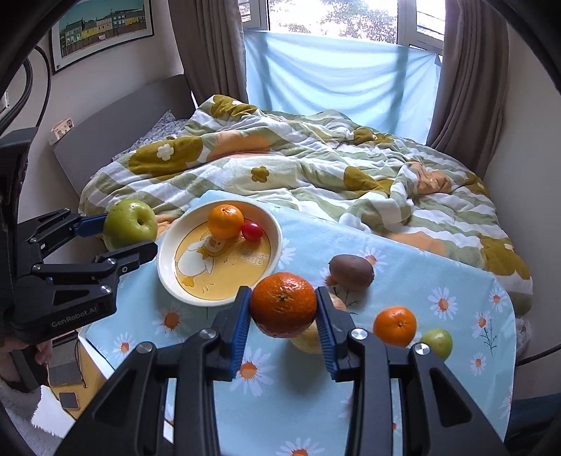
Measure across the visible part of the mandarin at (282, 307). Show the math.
Physical span ≈ 3.6 cm
Edges: (278, 337), (288, 272)
Span in pixels = sqrt((288 - 278)^2 + (337 - 272)^2) = 66 px
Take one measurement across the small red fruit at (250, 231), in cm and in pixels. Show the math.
Physical span ≈ 3.6 cm
Edges: (241, 226), (261, 237)
Span in pixels = sqrt((261 - 241)^2 + (237 - 226)^2) = 23 px
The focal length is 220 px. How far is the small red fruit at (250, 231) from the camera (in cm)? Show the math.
Depth = focal length * physical span / span in pixels = 220 * 3.6 / 23 = 34.4 cm
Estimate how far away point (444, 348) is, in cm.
17.9
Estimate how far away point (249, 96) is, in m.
1.31
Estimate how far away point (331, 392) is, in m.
0.20
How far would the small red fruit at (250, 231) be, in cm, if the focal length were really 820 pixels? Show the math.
Depth = focal length * physical span / span in pixels = 820 * 3.6 / 23 = 128.3 cm
